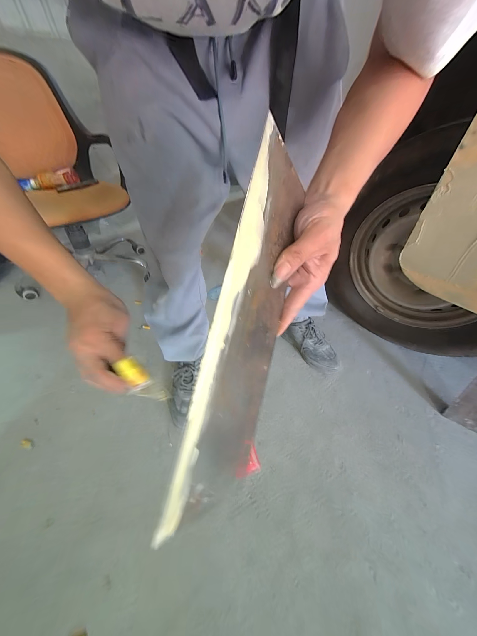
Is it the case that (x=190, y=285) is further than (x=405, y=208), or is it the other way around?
(x=405, y=208)

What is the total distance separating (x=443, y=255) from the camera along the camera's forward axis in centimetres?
42.3

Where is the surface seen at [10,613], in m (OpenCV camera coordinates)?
(-0.385, 0.499, 0.380)

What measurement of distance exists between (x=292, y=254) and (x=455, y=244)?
0.39 metres

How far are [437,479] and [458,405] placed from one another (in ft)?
0.67

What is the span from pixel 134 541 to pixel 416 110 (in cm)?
83.6

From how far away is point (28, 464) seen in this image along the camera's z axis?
552mm

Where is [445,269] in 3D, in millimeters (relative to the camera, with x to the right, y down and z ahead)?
(400, -94, 435)

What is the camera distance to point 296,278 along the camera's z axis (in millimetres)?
241

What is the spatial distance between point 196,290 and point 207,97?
0.34m

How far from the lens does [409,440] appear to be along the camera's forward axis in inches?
23.10

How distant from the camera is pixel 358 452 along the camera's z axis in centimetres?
57.5

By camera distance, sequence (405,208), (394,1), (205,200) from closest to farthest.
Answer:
(394,1) → (205,200) → (405,208)

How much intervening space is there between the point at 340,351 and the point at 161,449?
0.62 m

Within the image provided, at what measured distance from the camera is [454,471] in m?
0.54

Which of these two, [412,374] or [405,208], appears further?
[412,374]

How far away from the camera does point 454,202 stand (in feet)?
1.23

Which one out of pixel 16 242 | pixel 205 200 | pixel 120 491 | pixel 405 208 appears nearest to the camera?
pixel 16 242

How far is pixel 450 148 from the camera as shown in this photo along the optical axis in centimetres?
45.8

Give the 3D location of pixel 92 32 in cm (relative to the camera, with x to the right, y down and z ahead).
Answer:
(-19.3, -37.6, 29.6)

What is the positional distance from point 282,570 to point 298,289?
0.55 metres

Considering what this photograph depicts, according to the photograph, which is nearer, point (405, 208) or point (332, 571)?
point (332, 571)

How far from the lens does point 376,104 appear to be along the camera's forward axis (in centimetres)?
25.2
